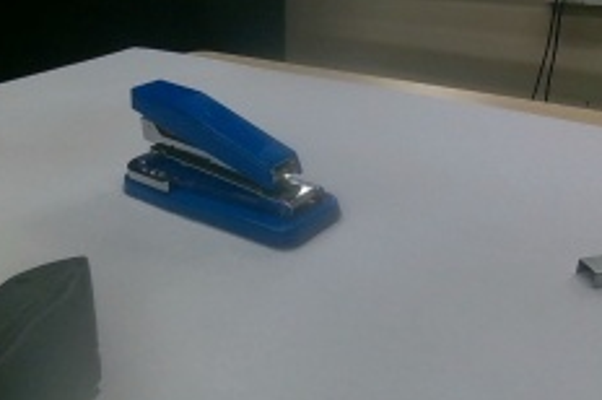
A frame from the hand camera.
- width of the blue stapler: 57 mm
